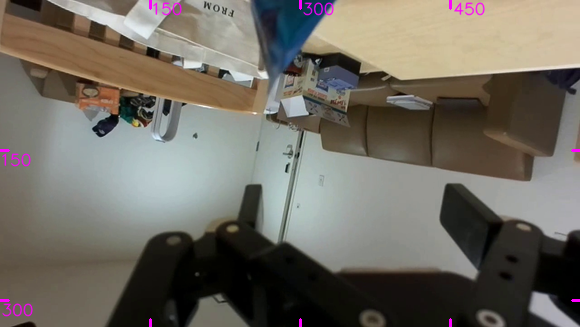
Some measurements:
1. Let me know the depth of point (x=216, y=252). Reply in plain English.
Roughly 0.4 ft.
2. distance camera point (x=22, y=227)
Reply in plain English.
Somewhere near 10.0 ft.
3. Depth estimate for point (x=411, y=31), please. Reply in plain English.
Maybe 1.3 ft.
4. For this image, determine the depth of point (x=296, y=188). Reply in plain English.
Its depth is about 13.0 ft.
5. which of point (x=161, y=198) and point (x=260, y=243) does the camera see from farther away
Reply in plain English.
The farther one is point (x=161, y=198).
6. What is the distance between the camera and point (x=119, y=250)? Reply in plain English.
Depth: 12.0 ft.
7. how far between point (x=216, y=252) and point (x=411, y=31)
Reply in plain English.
Around 1.2 ft, point to point.
